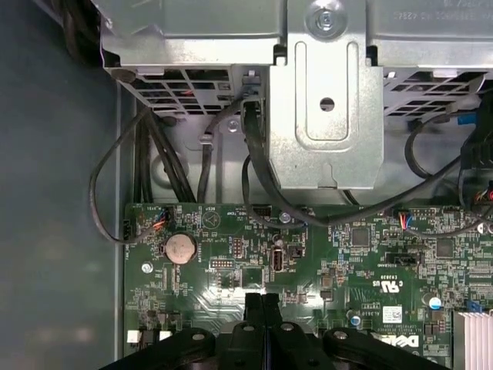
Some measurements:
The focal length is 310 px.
<question>What's the camera's distance to the coin battery, in cm? Just the number.</question>
<answer>20.4</answer>
<question>What's the camera's distance to the metal drive cage, in cm? Just the number.</question>
<answer>12.8</answer>
<question>The coin battery width, in cm? Just the number.</question>
<answer>2.2</answer>
<question>Next, the distance between the coin battery seen at (x=180, y=247) and the metal drive cage seen at (x=328, y=116). Give it in cm. Just the number.</question>
<answer>12.9</answer>
